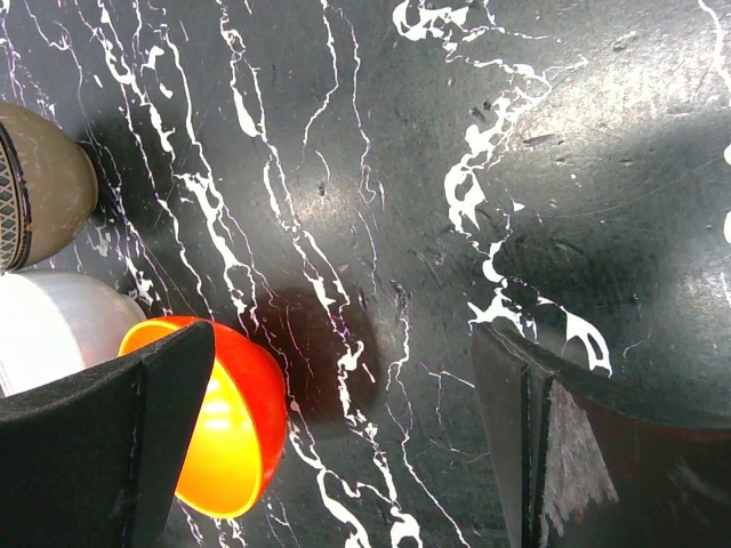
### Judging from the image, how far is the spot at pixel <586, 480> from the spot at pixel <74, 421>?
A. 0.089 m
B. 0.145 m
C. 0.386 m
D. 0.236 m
A. 0.089 m

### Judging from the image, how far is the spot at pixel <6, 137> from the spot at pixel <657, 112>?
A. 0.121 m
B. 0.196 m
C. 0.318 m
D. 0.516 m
C. 0.318 m

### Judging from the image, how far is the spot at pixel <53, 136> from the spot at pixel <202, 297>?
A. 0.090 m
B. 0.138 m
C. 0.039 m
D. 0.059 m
B. 0.138 m

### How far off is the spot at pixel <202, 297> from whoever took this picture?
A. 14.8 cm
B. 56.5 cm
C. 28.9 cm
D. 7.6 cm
C. 28.9 cm

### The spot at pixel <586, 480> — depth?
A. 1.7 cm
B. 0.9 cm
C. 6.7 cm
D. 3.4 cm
C. 6.7 cm

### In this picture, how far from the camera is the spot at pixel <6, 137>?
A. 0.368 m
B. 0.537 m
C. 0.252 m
C. 0.252 m

